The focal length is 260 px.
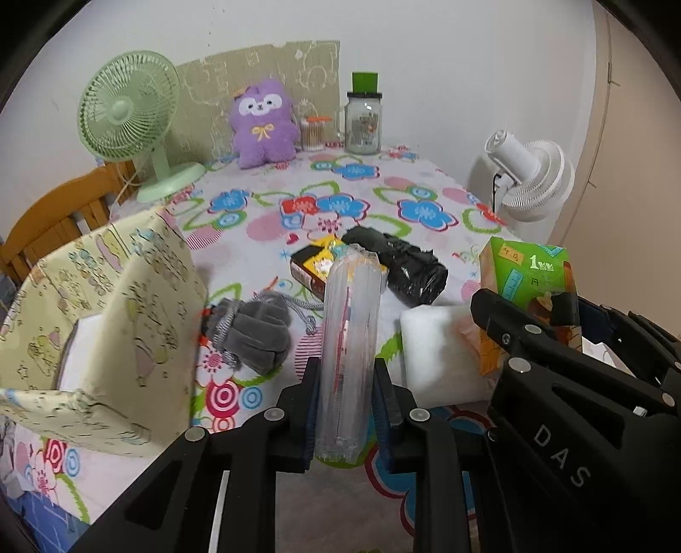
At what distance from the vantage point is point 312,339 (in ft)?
0.64

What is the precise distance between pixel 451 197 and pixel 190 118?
1.999ft

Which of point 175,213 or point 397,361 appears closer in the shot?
point 397,361

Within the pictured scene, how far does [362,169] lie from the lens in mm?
430

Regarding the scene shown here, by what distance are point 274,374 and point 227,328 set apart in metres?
0.05

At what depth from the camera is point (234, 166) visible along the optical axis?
481mm

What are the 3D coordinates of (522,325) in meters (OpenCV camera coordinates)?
(0.071, 0.011, 0.087)

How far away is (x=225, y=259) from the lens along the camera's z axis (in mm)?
259

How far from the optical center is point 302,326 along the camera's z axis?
201 millimetres

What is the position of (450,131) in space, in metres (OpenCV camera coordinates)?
(0.314, -0.487, 0.610)

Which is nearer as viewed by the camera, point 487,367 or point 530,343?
point 530,343

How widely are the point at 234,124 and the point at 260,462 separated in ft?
1.92

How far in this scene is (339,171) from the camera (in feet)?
1.38

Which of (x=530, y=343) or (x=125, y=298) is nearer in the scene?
(x=530, y=343)

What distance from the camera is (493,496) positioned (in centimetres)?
4.3

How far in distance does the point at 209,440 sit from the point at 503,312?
0.393 ft

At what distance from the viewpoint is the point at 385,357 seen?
0.599 ft
